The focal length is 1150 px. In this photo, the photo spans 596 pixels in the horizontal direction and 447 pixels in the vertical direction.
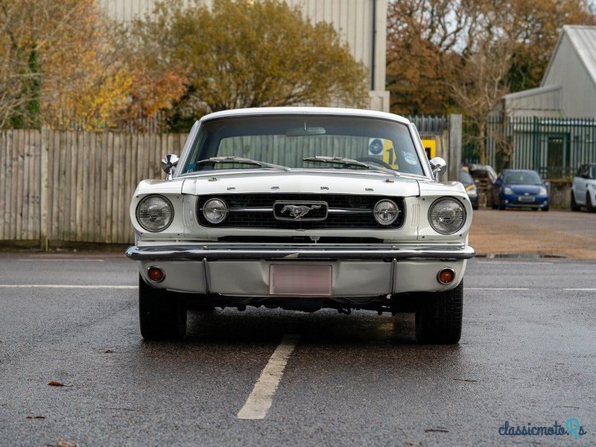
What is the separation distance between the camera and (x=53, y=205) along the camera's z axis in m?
17.5

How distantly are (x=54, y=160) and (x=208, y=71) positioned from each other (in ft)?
40.8

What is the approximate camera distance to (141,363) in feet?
22.3

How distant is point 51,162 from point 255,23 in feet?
43.4

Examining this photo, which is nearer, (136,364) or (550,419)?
(550,419)

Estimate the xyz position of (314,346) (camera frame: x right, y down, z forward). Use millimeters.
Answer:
(105, 807, 7512)

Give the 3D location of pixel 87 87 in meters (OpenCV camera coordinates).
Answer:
(-4.34, -2.80, 23.67)

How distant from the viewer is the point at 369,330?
27.7 ft

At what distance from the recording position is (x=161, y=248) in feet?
23.1

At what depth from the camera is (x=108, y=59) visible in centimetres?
2612

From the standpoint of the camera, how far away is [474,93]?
5216 centimetres

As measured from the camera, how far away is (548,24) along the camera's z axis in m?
58.4

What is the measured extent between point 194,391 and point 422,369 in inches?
57.8

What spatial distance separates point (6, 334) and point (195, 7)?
2388cm

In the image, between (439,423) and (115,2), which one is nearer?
(439,423)

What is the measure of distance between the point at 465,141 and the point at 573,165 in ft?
20.8

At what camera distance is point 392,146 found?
839 centimetres

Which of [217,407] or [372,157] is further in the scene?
[372,157]

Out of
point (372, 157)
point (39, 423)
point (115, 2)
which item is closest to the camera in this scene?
point (39, 423)

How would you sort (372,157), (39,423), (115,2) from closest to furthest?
(39,423)
(372,157)
(115,2)

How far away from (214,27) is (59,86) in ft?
25.7

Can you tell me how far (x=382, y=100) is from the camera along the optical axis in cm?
3394

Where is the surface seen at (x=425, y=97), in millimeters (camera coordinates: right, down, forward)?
(6657, -6579, 60156)
